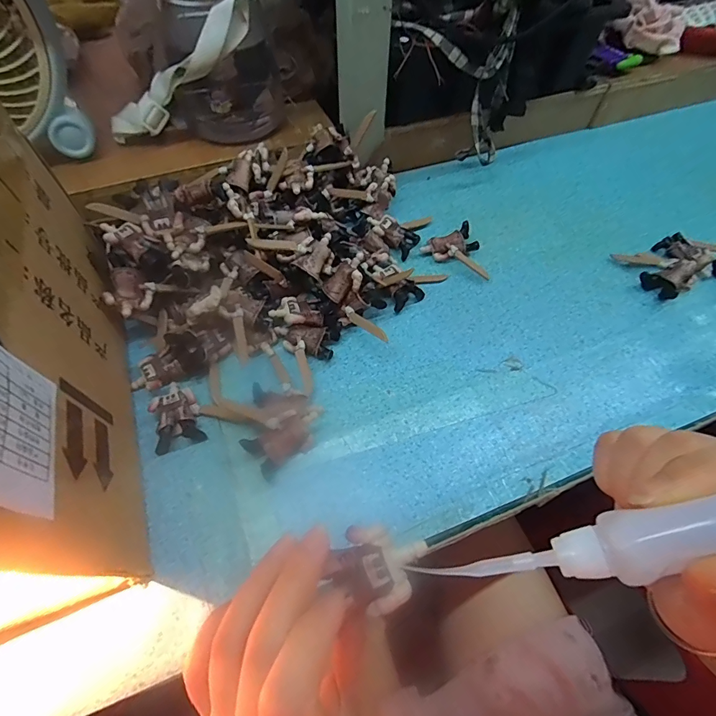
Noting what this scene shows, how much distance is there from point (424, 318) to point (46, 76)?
0.430 m

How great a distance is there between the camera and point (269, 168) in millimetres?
435

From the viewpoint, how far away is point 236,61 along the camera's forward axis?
55.5 centimetres

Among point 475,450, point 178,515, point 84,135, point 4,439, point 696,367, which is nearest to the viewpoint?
point 4,439

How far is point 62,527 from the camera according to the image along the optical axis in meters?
0.204

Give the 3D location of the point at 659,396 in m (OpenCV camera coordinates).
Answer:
(0.273, 0.035, 0.365)

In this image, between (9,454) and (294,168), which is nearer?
(9,454)

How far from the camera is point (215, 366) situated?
37.0 cm

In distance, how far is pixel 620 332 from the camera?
0.401 metres

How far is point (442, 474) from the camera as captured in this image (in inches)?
12.75

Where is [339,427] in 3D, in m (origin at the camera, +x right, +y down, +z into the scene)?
(-0.016, 0.059, 0.342)

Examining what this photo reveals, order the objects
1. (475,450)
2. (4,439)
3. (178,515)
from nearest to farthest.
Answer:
(4,439)
(178,515)
(475,450)

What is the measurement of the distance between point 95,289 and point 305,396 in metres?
0.198

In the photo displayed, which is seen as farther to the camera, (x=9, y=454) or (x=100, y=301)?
(x=100, y=301)

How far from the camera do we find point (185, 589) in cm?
28.0

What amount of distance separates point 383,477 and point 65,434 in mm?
215

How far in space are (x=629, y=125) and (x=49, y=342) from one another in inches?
30.56

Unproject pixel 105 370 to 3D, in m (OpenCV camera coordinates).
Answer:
(-0.193, 0.010, 0.308)

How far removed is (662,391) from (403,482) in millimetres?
256

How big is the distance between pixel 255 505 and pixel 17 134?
32.8 cm

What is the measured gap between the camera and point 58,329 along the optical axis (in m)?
0.259

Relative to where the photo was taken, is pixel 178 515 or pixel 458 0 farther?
pixel 458 0

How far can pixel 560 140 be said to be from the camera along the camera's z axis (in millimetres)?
586
